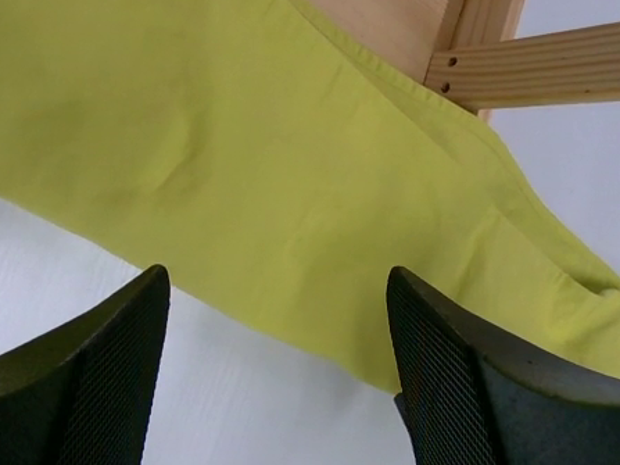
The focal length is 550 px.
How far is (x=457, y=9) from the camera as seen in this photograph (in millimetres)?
440

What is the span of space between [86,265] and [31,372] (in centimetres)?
23.6

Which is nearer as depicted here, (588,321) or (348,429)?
(348,429)

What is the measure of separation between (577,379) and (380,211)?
28.1 centimetres

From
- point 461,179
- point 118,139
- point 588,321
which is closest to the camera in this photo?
point 118,139

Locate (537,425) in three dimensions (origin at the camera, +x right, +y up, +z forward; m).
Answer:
(0.026, -0.022, 0.065)

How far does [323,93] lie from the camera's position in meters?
0.31

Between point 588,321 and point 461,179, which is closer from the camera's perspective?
point 461,179

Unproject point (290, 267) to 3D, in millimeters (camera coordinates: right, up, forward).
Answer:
(-12, -20, 326)

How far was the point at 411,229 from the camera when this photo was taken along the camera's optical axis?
0.37 meters

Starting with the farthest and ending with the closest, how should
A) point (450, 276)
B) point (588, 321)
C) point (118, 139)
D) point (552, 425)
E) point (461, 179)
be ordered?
1. point (588, 321)
2. point (450, 276)
3. point (461, 179)
4. point (118, 139)
5. point (552, 425)

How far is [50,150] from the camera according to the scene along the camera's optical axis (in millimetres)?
248

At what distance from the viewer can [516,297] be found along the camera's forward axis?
20.35 inches

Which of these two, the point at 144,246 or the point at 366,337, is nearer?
the point at 144,246

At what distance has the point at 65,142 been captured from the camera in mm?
248

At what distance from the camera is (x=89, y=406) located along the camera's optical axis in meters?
0.09

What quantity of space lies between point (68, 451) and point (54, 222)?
0.21 metres

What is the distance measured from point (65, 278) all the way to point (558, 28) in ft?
1.71

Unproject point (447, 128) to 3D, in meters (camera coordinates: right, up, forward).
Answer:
(0.098, 0.075, 0.390)

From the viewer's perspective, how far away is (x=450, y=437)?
9.7 centimetres

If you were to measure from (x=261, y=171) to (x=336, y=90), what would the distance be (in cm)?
6.7

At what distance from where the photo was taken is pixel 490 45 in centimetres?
39.5

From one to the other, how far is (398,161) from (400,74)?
68mm
